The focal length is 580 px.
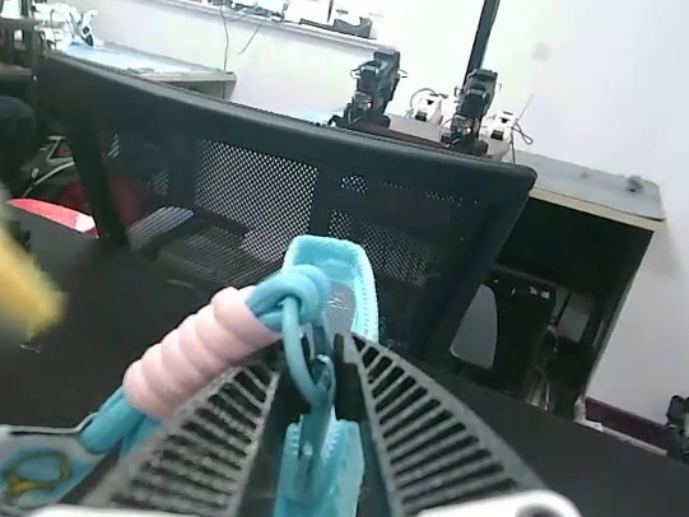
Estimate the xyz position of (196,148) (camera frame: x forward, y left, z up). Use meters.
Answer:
(0.541, 0.138, 0.103)

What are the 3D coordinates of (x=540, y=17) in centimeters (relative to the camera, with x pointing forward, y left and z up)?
(158.9, -54.8, 67.4)

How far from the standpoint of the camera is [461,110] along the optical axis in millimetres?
1137

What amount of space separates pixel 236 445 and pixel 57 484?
0.07 metres

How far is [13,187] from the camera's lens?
162.0cm

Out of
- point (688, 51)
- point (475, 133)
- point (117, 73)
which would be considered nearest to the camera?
point (117, 73)

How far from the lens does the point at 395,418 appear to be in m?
0.10

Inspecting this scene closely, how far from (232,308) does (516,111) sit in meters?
1.71

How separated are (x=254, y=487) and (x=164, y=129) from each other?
49.1 cm

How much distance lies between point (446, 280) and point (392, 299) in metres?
0.06

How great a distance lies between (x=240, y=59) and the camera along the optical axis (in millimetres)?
2097

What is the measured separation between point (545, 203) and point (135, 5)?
5.639 ft

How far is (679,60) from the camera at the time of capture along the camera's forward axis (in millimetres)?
1463

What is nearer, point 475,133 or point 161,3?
point 475,133

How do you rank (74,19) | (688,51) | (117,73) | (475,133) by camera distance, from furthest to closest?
(74,19), (688,51), (475,133), (117,73)

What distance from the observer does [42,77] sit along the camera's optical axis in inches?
21.38

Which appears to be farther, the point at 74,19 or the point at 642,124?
the point at 74,19

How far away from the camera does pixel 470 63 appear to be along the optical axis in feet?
4.61

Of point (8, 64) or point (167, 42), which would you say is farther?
point (167, 42)

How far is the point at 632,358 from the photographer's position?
1511 millimetres

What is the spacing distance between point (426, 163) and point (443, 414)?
407 millimetres

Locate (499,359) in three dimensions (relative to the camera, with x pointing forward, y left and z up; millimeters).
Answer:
(1604, -432, -281)

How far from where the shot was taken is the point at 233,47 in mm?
2094
